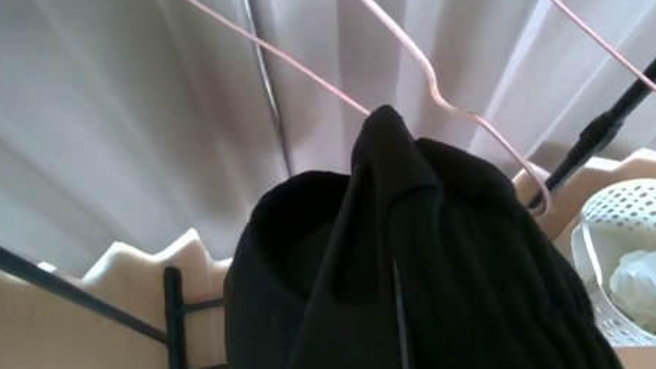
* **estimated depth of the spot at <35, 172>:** 884 millimeters
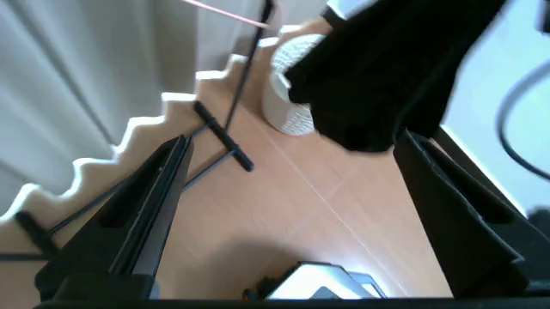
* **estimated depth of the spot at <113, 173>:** 1115 millimeters
